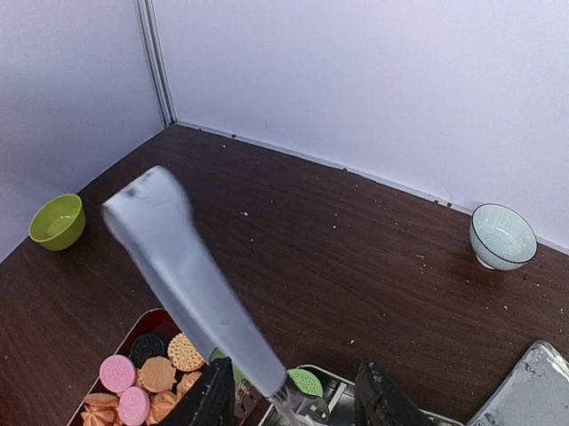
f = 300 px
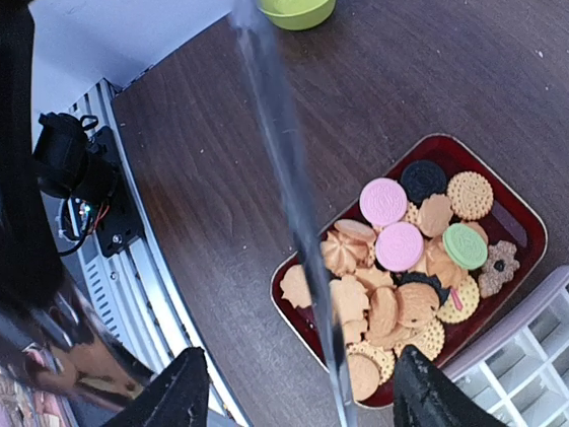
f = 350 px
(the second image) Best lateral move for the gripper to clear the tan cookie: left.
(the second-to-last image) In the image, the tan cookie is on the left.
